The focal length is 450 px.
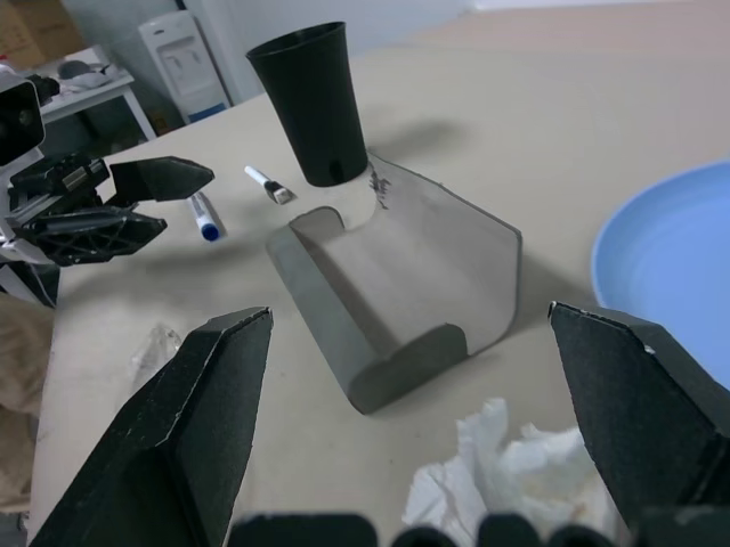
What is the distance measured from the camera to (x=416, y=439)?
0.18 meters

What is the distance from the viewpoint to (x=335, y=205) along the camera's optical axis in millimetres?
343

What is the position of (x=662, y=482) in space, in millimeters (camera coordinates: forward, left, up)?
(67, -45, -31)

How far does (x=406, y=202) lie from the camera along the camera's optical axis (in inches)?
10.44

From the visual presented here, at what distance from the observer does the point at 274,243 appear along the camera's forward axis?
273 mm

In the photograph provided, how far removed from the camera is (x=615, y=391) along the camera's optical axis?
0.254ft

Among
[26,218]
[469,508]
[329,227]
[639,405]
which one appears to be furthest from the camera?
[329,227]

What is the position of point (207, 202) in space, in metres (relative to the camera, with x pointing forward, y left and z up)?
(0.407, 0.138, 0.065)

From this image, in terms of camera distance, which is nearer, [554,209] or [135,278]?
[554,209]

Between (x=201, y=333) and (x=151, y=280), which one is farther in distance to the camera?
(x=151, y=280)

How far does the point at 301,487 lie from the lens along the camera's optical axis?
0.570 ft

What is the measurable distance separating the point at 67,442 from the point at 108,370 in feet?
0.15

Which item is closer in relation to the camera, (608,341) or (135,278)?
(608,341)

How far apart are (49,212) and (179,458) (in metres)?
0.24

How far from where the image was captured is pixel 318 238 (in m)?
0.29

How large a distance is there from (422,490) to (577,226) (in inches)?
6.79

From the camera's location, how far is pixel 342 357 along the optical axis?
186mm

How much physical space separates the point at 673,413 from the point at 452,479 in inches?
4.26

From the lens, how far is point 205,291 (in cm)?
30.1

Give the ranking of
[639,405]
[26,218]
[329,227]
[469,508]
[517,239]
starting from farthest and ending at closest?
[329,227], [26,218], [517,239], [469,508], [639,405]

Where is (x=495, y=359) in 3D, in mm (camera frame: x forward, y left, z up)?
(194, -59, -37)

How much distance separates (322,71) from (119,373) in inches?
9.28

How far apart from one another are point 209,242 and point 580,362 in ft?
1.02
